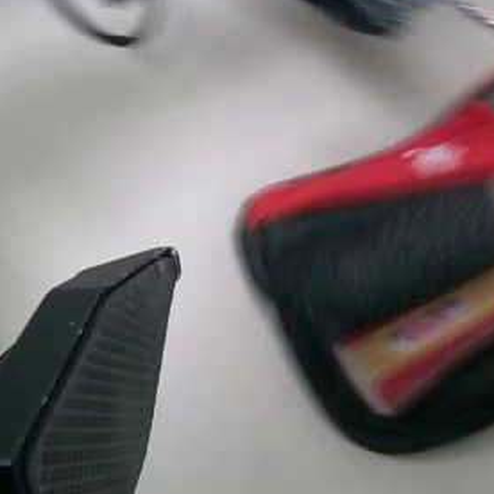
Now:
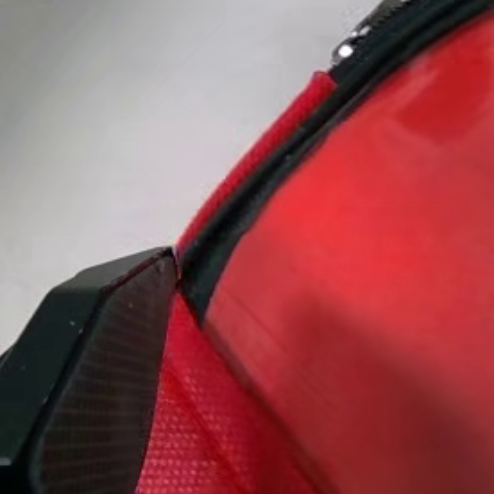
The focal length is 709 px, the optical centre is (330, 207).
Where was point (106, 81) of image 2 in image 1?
[29, 80]
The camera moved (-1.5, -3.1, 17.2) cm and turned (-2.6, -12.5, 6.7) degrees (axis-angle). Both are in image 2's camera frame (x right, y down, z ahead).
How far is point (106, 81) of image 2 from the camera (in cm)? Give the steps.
In image 1: (29, 80)
Lens distortion: small
Corrected for the turn = (29, 80) rotated by (2.6, 12.5, -6.7) degrees = (183, 81)
Shift in x = 183 − 106 = 77 px
Pixels from centre = 183 − 330 = -147 px
Depth = (focal length × move right − pixels from centre × move ahead) / shift = (709 × (-1.5) − (-147) × 17.2) / 77 = (-1063.5 − (-2528.4)) / 77 = 1464.9 / 77 = 19.0 cm
